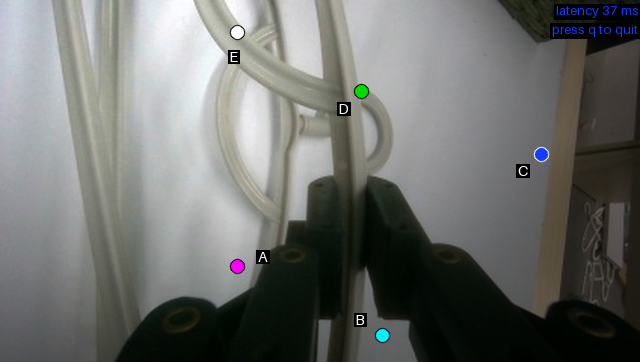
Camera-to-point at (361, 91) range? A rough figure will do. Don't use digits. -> nine inches
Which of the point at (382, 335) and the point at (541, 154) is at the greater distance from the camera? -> the point at (541, 154)
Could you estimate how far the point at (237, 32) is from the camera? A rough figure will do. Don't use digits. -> four inches
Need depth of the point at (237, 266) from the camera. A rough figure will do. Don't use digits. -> seven inches
